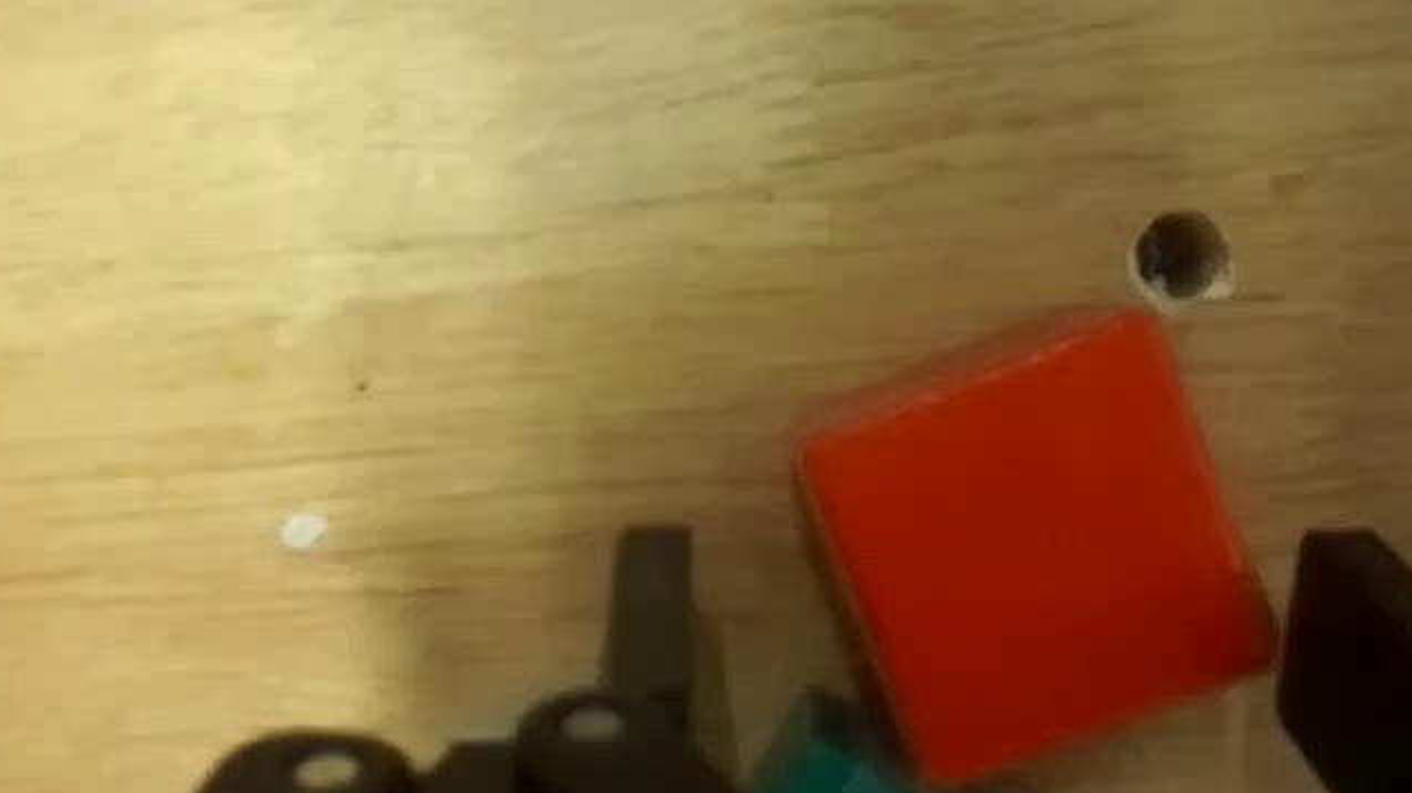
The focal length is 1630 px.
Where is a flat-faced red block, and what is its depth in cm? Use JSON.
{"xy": [1038, 561], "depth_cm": 14.6}
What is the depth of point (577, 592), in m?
0.184
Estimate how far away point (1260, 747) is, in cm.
18.4
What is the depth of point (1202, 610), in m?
0.146
